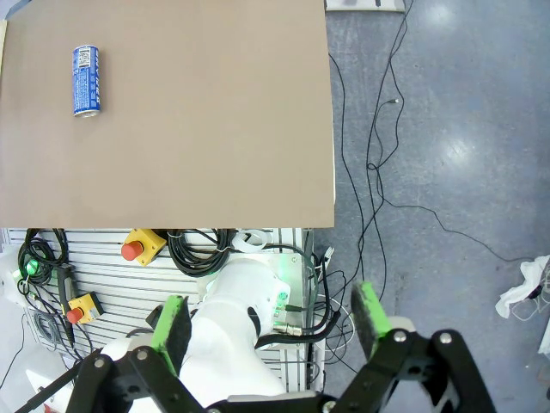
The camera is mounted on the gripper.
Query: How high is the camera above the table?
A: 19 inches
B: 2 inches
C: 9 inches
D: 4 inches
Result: A
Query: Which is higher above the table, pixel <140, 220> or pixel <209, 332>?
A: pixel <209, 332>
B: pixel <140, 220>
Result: A
